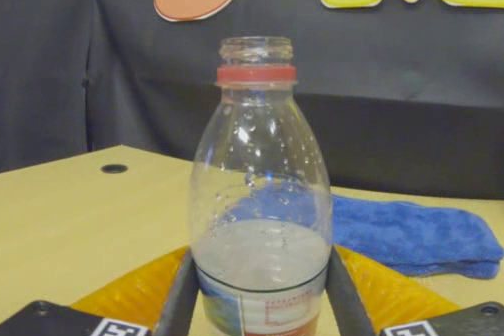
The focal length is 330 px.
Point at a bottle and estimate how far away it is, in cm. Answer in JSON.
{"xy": [258, 178], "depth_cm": 11.0}
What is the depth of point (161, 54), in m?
0.76
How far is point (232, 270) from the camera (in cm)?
11.0
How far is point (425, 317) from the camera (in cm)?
7.7
